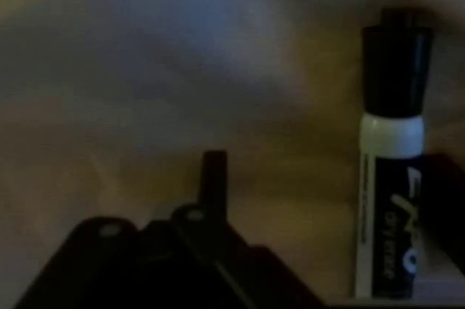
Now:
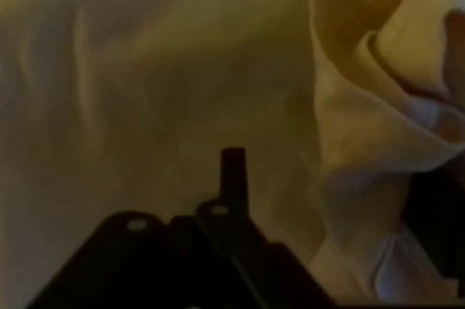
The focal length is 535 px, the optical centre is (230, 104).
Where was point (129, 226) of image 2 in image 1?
on the gripper
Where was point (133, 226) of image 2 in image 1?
on the gripper
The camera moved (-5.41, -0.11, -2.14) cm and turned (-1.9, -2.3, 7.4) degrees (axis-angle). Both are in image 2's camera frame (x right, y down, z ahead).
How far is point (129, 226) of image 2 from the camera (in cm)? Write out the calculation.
In image 1: it moves with the camera, so can't triangulate
Estimated depth ≈ 11.7 cm
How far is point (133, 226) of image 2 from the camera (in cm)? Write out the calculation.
In image 1: it moves with the camera, so can't triangulate
Estimated depth ≈ 11.7 cm
